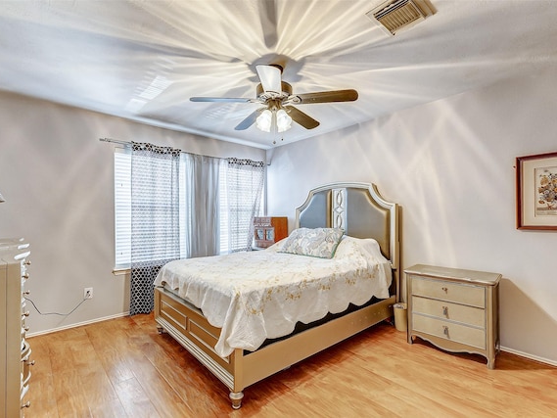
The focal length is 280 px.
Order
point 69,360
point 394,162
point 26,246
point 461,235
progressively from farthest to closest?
point 394,162, point 461,235, point 69,360, point 26,246

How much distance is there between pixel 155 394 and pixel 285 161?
144 inches

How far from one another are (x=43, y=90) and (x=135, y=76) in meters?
1.10

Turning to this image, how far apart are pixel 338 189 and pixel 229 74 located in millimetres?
2097

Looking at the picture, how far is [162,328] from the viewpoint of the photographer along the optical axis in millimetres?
2967

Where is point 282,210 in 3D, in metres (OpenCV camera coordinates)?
(0.07, 0.03, 4.82)

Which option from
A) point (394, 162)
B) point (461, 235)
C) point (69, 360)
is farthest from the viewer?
point (394, 162)

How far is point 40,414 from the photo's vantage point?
1774mm

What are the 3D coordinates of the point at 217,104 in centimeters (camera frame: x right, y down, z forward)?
(-66, -114, 305)

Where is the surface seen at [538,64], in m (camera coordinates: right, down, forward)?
(2.13, -1.19, 2.32)

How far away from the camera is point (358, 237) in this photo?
355 cm

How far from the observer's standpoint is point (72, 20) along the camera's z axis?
5.63 feet

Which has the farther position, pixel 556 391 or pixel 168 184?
pixel 168 184

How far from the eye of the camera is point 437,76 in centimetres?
251

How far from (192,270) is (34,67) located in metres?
2.14

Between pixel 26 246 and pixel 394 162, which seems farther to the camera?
pixel 394 162

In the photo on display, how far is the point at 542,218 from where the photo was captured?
243cm

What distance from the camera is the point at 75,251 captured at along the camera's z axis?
317 centimetres

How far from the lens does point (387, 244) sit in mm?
3317

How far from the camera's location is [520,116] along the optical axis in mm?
2547

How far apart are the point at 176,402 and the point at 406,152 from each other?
3.26 meters

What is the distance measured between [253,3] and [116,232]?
3034mm
